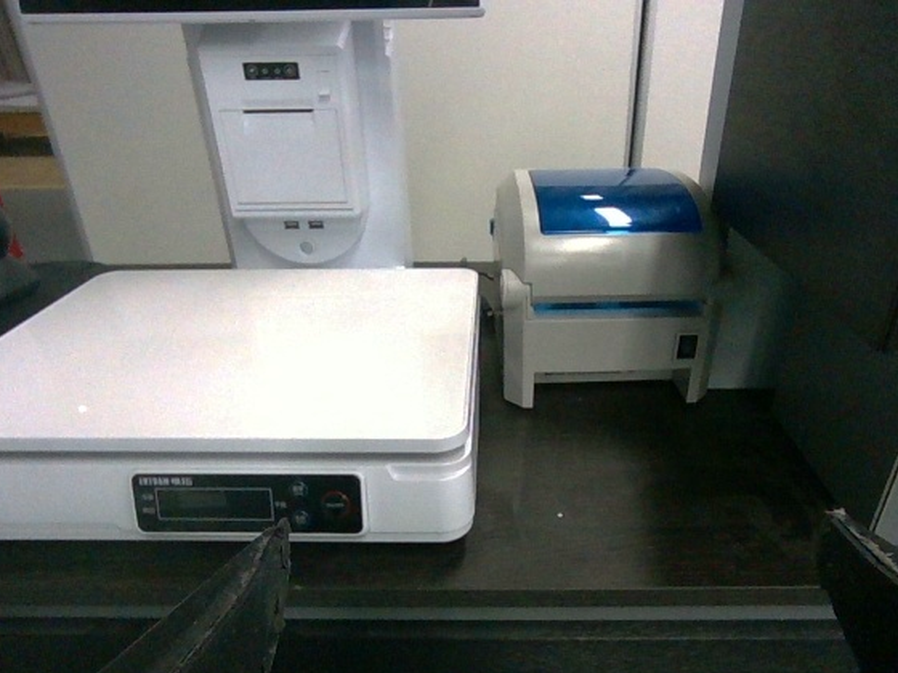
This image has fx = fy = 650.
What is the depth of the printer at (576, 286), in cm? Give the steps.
Real size ≈ 16.9 cm
Endpoints: (499, 289), (717, 283)
Size in pixels = √((717 − 499)² + (289 − 283)²) = 218 px
Depth = focal length × real size ÷ size in pixels = 650 × 16.9 ÷ 218 = 50.4 cm
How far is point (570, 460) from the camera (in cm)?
49.2
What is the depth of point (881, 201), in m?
0.281
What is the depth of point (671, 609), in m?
0.393
